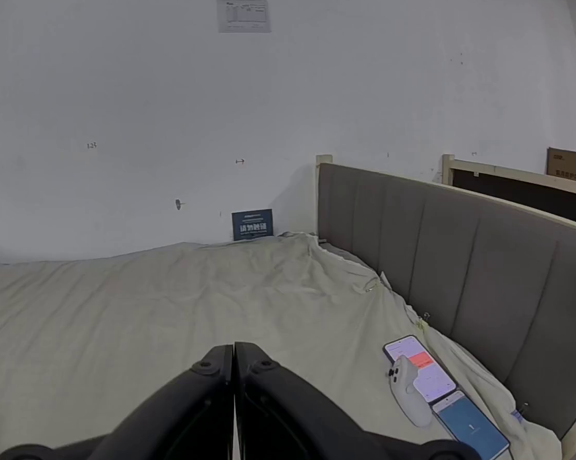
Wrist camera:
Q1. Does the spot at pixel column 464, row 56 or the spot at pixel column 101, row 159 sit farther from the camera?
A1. spot at pixel column 464, row 56

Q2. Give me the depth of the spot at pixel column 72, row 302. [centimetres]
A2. 67.8

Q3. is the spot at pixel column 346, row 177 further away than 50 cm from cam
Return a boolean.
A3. true

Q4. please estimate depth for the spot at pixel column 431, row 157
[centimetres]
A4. 150.4

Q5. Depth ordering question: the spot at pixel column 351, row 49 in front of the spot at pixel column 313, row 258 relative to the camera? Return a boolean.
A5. false

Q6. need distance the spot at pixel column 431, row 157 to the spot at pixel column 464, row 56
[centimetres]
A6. 71.5

